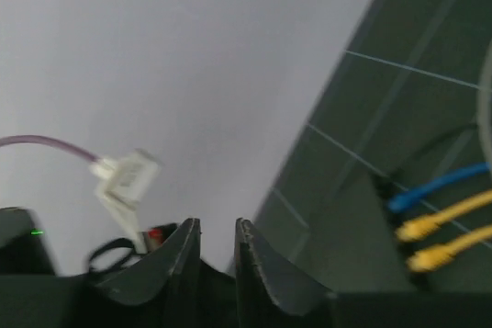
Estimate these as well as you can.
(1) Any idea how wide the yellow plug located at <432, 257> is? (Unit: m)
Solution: Roughly 0.018 m.
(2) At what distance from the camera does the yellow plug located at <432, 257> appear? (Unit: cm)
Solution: Roughly 29.2 cm.
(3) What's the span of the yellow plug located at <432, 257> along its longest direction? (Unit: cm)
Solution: Roughly 3.5 cm.
